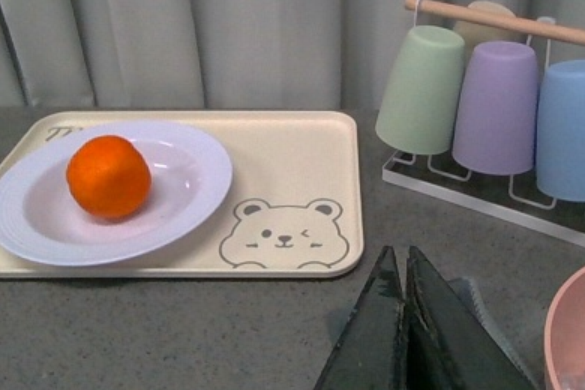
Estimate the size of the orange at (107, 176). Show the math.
Real size ≈ 7.5 cm
Opposite edges: (83, 147), (135, 209)
Size in the image = √((135 - 83)² + (209 - 147)²) = 81 px
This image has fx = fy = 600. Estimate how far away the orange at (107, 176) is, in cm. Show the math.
Distance = focal length × real size / size in the image = 600 × 7.5 / 81 = 55.6 cm
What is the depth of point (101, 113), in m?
0.754
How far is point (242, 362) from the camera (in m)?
0.435
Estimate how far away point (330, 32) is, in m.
0.737
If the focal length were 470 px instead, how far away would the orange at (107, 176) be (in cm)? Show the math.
Distance = focal length × real size / size in the image = 470 × 7.5 / 81 = 43.5 cm
